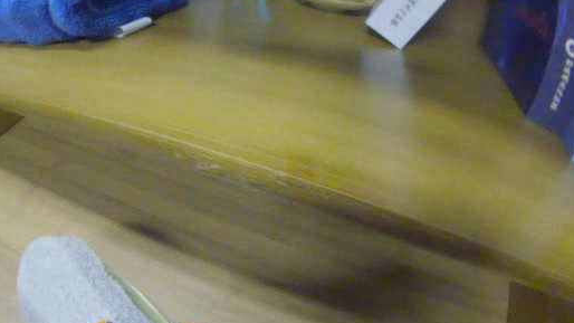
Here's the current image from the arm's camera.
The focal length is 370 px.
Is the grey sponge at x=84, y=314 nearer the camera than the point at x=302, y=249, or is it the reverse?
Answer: grey sponge at x=84, y=314
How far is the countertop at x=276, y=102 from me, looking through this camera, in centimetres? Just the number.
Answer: 16.4
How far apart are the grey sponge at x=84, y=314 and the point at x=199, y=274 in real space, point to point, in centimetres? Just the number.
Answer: 9.1
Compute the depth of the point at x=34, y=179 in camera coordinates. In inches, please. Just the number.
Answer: 9.6
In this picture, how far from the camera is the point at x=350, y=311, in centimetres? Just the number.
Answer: 20.4
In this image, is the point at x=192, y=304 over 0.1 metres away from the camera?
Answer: Yes
